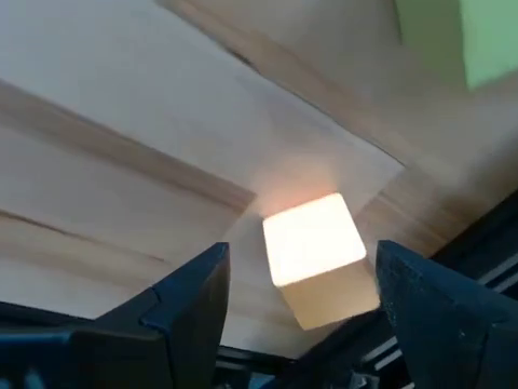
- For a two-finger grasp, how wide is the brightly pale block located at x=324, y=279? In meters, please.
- 0.030 m
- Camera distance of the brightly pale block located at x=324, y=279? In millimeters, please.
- 106 mm
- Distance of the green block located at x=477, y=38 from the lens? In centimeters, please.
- 6.3 cm
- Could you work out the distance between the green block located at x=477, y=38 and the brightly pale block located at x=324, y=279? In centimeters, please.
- 7.2 cm
